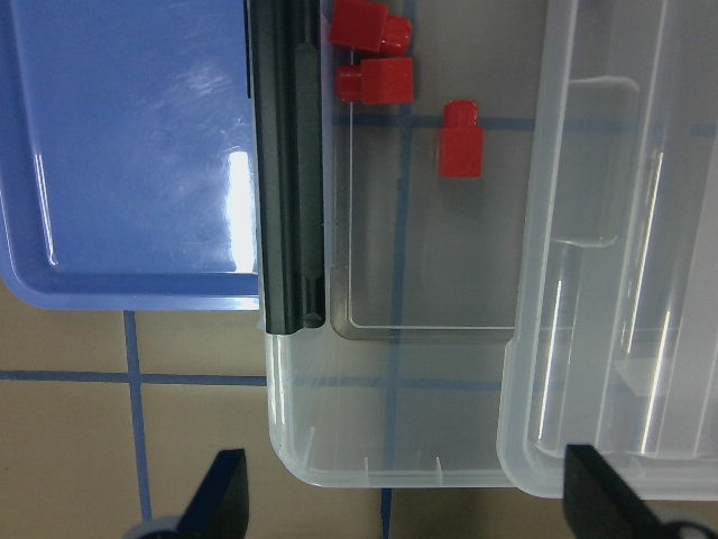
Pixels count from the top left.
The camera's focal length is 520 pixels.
Input: need distance the spot at [466, 288] to the spot at [309, 76]
In centimetres, please.
Output: 26.5
Input: need distance the spot at [350, 244] to the spot at [63, 493]
In centimetres, please.
Output: 38.5
Input: need distance the spot at [468, 156] to the spot at [146, 502]
In centimetres, please.
Output: 45.5
Input: Checking: how far is the spot at [30, 60] from my camera right now? In centimetres, please.
Output: 41.0
Input: What depth does the camera see the spot at [309, 76] at? In centimetres, please.
Output: 25.6
Input: The spot at [63, 493] is how far from the camera? In centimetres, please.
Output: 51.8
Input: Which one's nearer, the spot at [466, 288] or the spot at [468, 156]?
Output: spot at [468, 156]
